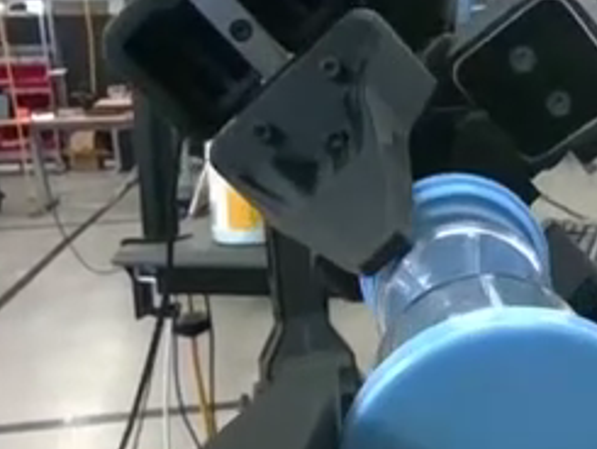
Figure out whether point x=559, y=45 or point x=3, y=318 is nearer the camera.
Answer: Point x=559, y=45
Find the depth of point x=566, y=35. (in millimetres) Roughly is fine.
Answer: Approximately 230 mm
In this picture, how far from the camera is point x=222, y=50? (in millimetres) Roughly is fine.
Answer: Approximately 213 mm
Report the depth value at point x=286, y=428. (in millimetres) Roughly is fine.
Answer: Approximately 83 mm
